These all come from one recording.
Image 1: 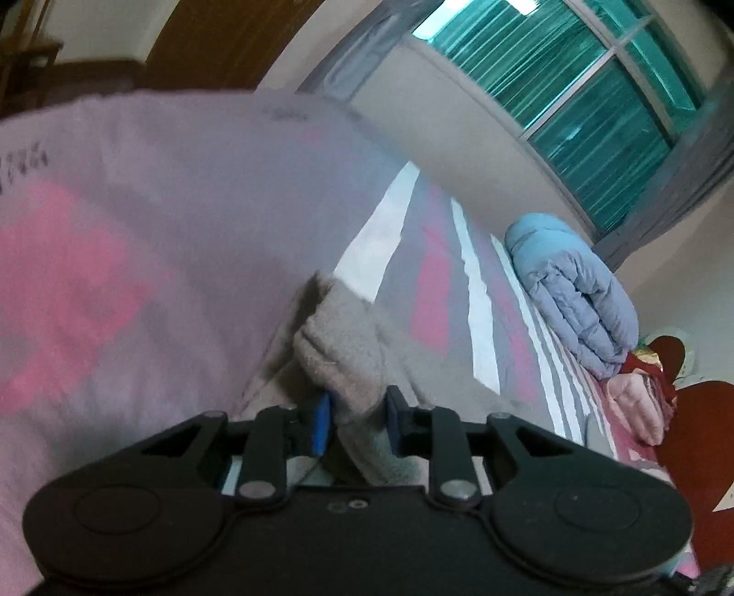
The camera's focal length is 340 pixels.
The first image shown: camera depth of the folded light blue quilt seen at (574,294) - 90 cm
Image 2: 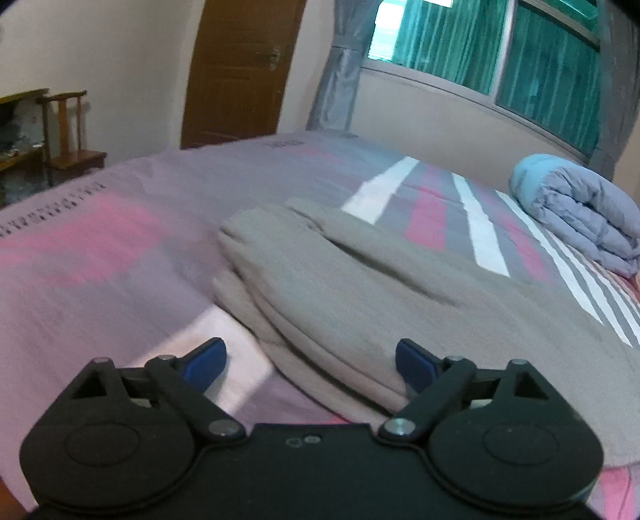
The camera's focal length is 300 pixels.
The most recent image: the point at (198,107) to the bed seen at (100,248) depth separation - 164 cm
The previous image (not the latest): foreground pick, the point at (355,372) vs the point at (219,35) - The point at (355,372)
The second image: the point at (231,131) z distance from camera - 185 cm
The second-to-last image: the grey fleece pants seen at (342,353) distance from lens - 16 cm
